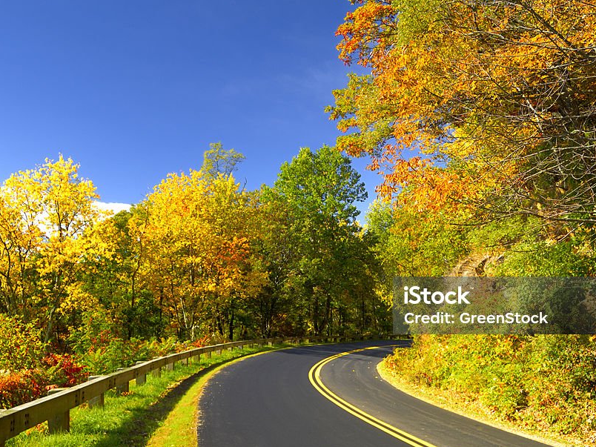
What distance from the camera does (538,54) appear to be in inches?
389

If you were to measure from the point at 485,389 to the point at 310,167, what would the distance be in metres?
32.7

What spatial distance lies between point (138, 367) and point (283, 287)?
27582mm

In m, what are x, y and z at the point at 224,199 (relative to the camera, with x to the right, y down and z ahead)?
(-5.58, -1.80, 35.22)

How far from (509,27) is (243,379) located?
13653 mm

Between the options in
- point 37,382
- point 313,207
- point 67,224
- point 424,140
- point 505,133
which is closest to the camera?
point 37,382

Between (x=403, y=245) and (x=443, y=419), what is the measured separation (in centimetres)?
923

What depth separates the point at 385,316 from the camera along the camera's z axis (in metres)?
57.3

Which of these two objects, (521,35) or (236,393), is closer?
(521,35)

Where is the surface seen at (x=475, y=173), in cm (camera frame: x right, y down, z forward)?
(528, -147, 1341)

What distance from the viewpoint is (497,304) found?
13.9 meters

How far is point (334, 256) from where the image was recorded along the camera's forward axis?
42.2 m

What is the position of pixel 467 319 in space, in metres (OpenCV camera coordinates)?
(5.82, 3.31, 15.52)

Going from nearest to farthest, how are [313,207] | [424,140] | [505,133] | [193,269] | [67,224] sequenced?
[505,133], [424,140], [67,224], [193,269], [313,207]

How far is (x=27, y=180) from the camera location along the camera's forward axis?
76.0ft

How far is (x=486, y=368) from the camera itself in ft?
44.3

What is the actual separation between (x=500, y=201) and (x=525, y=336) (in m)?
4.03

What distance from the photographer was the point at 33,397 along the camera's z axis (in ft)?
31.2

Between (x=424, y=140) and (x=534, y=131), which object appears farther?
(x=424, y=140)

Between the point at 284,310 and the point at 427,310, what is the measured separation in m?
26.0

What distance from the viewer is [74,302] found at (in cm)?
2439

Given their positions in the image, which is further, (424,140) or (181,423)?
(424,140)

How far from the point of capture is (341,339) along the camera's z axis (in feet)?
150
